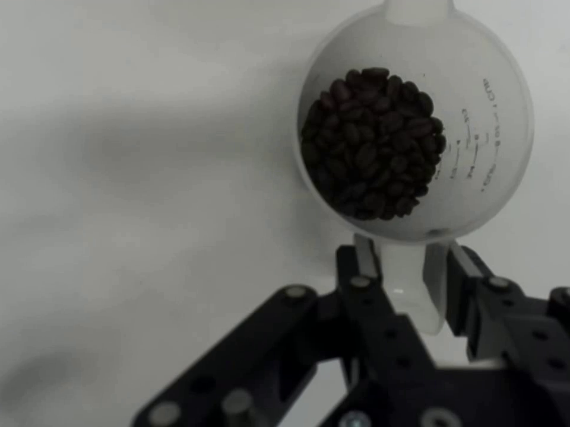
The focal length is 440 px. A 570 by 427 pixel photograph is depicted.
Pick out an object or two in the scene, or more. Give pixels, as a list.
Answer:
- spout [417, 12]

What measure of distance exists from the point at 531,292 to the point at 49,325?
0.26 meters

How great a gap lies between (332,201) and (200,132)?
8.8cm

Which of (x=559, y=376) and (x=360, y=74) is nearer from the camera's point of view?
(x=559, y=376)

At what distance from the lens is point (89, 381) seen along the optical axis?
0.24m

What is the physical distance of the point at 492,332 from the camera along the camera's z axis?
0.360 ft

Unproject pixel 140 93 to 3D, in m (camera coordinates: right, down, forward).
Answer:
(-0.076, -0.064, 0.239)

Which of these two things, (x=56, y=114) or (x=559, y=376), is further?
(x=56, y=114)

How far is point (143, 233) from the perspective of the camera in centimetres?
23.8

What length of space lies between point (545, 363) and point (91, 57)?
0.25 m

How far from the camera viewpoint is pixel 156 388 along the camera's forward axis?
23.7cm

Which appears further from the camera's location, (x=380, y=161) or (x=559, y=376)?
(x=380, y=161)

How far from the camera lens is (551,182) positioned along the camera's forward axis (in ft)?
0.78

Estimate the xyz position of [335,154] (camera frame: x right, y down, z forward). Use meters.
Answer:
(0.023, -0.026, 0.193)

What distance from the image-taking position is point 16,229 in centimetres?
23.7

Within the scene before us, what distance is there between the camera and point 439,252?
15.9cm

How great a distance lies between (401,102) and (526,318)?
0.379 ft

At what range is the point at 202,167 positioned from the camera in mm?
238
